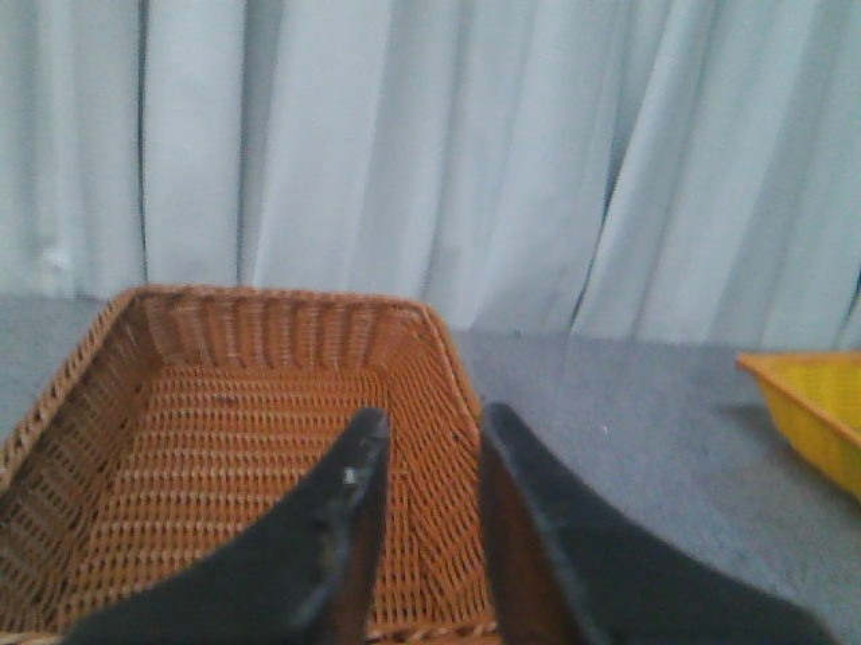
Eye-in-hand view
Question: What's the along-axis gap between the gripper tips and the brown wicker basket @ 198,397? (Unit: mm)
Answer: The brown wicker basket @ 198,397 is 318 mm ahead.

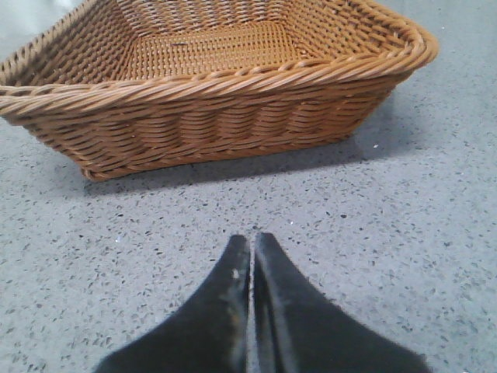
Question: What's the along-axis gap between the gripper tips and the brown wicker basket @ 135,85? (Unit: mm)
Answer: The brown wicker basket @ 135,85 is 84 mm ahead.

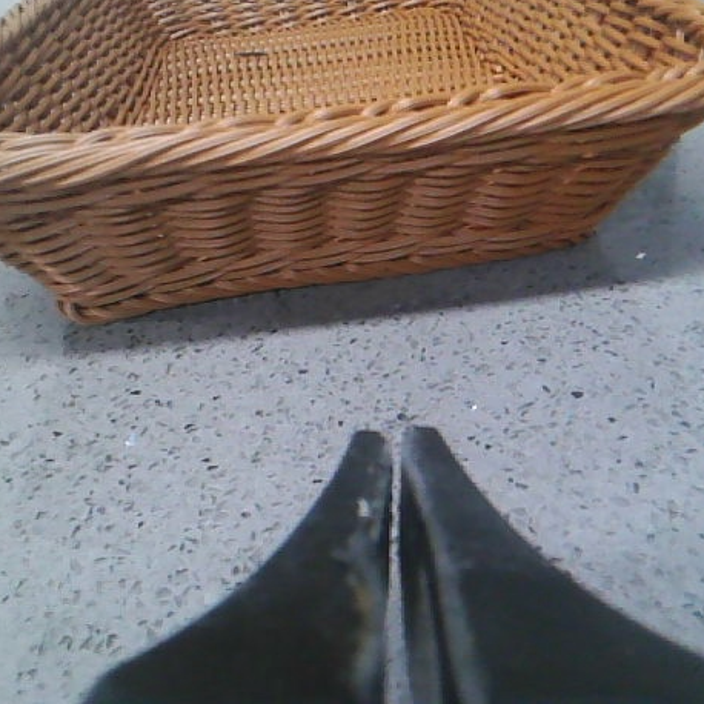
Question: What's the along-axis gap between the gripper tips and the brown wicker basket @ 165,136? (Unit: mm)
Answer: The brown wicker basket @ 165,136 is 84 mm ahead.

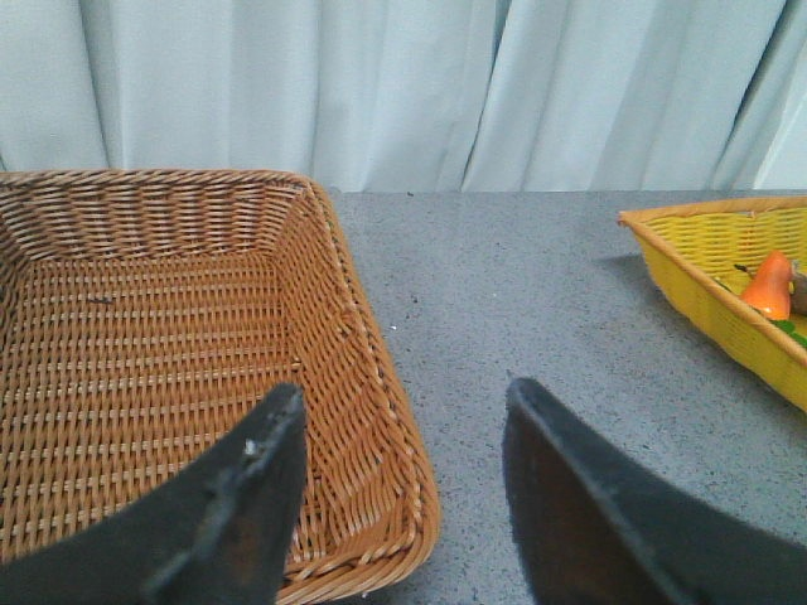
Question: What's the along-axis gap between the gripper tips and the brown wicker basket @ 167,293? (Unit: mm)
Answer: The brown wicker basket @ 167,293 is 306 mm ahead.

